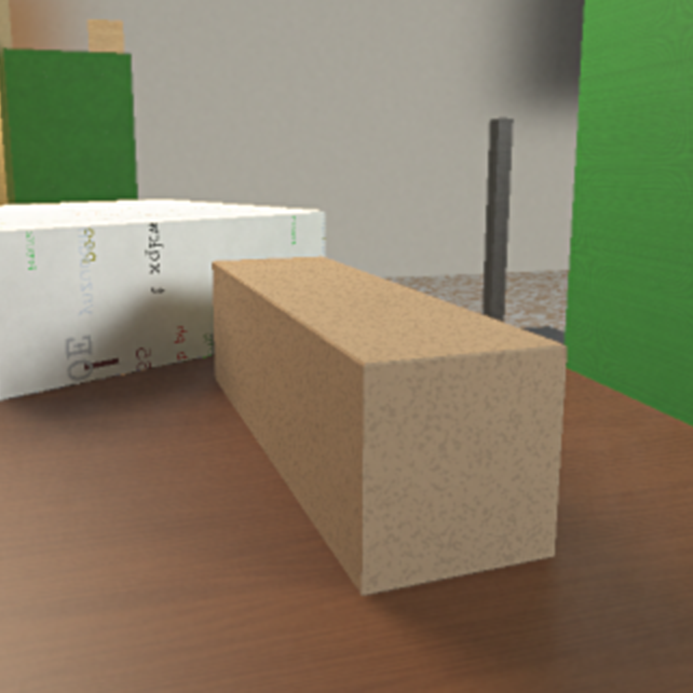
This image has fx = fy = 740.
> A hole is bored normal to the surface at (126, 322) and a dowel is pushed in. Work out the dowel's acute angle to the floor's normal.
90°
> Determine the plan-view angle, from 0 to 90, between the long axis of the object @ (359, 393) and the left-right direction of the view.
70°
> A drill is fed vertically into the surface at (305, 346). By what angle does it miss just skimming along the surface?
0°
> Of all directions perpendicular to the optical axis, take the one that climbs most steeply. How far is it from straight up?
14°
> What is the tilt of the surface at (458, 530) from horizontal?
90°
